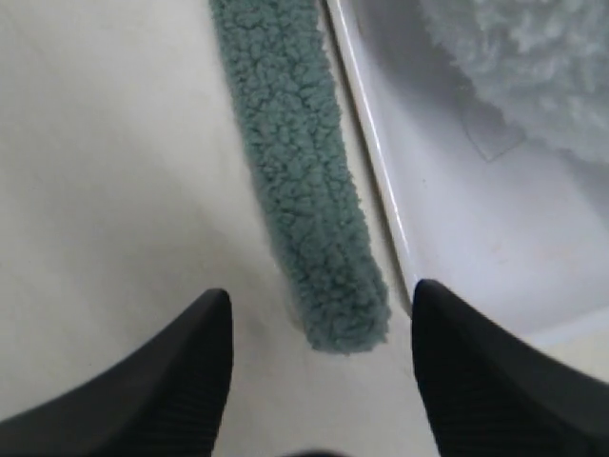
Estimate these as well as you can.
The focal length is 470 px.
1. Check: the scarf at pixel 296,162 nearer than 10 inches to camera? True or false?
True
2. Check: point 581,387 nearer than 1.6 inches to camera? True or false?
False
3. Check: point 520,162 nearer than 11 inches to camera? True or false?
True
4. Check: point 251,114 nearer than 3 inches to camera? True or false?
False
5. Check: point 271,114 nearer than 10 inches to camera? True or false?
True
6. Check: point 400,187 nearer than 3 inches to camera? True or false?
False
